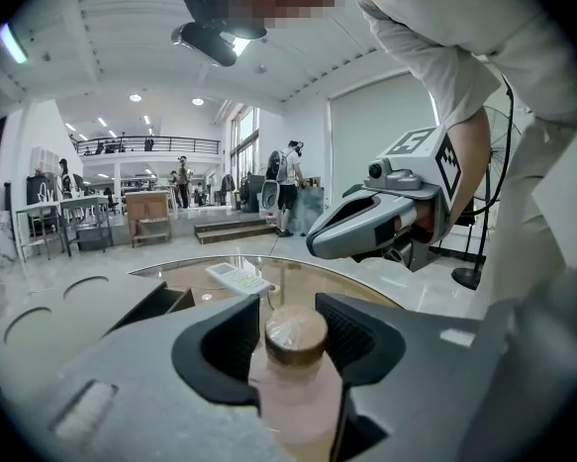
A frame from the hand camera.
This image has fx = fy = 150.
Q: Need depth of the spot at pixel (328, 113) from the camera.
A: Approximately 2.30m.
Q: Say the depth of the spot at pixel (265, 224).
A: Looks like 2.81m.
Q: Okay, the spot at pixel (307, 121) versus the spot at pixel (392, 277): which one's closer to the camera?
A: The spot at pixel (392, 277) sits closer.
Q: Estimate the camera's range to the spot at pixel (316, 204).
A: The camera is 2.47m from the spot at pixel (316, 204).
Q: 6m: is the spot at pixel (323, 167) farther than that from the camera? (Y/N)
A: N.
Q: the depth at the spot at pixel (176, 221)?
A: The depth is 2.18m.
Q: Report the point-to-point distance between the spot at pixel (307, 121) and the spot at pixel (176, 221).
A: Around 3.10m.
